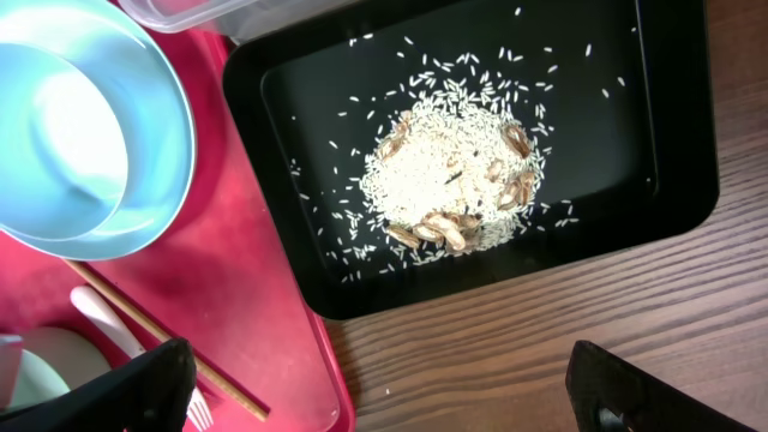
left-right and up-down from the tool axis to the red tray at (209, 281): Left 5.4 inches / down 4.1 inches.
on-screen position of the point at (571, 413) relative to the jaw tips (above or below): Below.
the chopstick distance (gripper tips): 12.3 inches.
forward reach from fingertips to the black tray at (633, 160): 7.4 inches.
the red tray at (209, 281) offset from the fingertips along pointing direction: 7.3 inches.
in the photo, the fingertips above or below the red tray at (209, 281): Below.
